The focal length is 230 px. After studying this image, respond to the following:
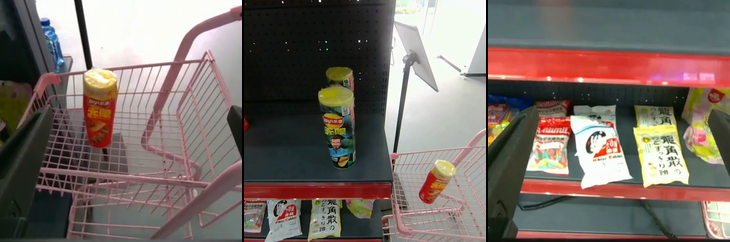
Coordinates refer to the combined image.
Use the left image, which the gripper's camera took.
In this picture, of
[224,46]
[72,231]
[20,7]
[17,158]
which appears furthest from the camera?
[224,46]

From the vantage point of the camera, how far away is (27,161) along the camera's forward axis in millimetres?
90

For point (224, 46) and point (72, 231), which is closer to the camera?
point (72, 231)

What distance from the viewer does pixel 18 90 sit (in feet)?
1.914

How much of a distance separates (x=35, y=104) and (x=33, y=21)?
0.218 metres

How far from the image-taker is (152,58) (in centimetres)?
193.3

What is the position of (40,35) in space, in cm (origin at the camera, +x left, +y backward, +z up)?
(21.9, -61.3, 23.2)

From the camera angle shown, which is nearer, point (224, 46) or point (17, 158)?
point (17, 158)

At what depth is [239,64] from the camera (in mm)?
1758

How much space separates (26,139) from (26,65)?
1.745 ft

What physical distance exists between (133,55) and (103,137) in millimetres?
1573

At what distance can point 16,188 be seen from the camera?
0.262 feet

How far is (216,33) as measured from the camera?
6.726 ft

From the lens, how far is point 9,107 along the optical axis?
604 mm

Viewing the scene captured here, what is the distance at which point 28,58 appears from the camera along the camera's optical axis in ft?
1.843

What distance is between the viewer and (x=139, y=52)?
1.993 metres

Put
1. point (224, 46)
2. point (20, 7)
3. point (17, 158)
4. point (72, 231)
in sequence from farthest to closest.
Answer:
point (224, 46), point (72, 231), point (20, 7), point (17, 158)

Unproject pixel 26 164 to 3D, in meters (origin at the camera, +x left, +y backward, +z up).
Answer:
(0.037, -0.089, -0.017)

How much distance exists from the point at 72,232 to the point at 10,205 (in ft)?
2.778

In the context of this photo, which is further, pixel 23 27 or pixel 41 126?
pixel 23 27

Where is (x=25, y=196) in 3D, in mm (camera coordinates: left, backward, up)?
(37, -88, -29)

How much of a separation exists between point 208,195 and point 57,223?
0.678m

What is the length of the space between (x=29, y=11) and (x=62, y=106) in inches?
10.16
